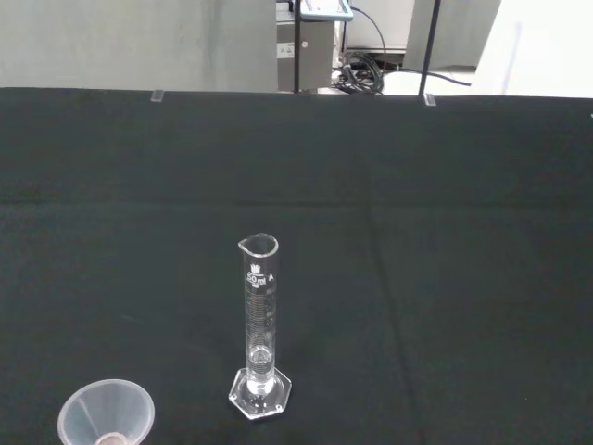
the cylinder at x=259, y=329 or point x=82, y=167 in front ... cylinder at x=259, y=329
point x=173, y=158 range from camera (cm) ... 86.7
point x=533, y=187 to the cylinder at x=259, y=329 dist (cm) ... 54.1
lens-to-point x=474, y=58 distance (cm) ... 237.8
point x=14, y=320/point x=192, y=59 farther from lens ... point x=192, y=59
